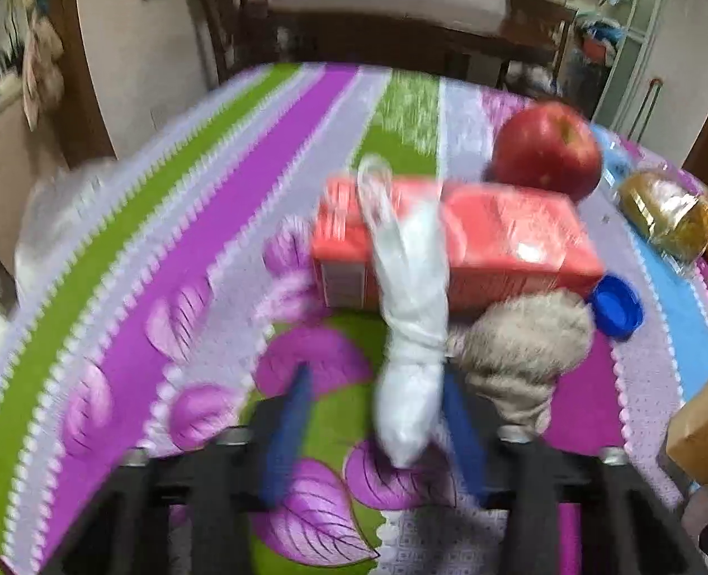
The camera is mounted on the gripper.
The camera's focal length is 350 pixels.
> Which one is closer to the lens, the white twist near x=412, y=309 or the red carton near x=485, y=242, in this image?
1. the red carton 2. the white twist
2. the white twist
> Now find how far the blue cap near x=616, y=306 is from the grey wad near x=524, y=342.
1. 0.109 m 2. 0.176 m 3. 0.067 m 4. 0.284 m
1. 0.109 m
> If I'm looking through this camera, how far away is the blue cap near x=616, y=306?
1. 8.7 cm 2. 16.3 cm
2. 16.3 cm
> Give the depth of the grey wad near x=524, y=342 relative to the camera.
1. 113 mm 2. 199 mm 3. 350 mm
1. 113 mm
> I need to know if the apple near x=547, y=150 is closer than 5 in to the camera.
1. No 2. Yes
1. No
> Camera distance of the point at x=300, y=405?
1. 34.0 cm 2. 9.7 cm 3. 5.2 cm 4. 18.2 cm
2. 9.7 cm
